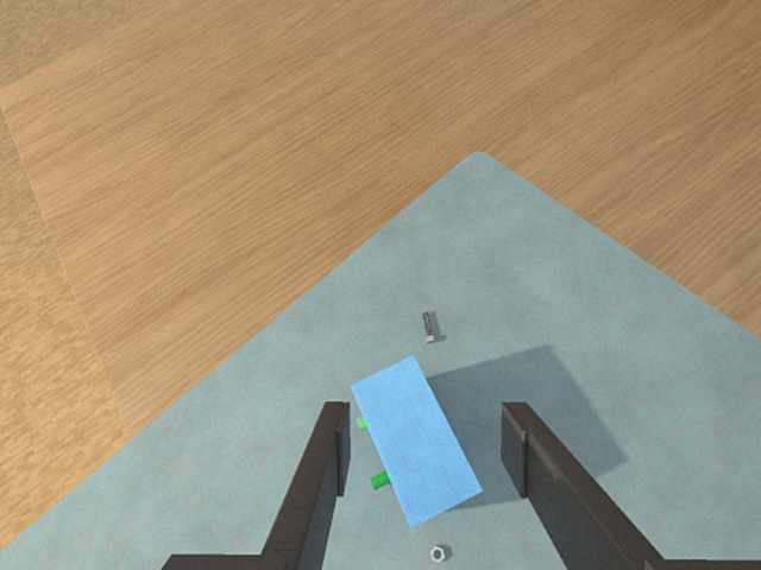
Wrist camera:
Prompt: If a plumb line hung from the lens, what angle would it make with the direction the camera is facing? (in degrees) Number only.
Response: 26

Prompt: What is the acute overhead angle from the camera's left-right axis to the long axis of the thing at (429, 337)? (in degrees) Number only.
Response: 82

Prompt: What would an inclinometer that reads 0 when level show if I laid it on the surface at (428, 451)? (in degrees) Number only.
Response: 0

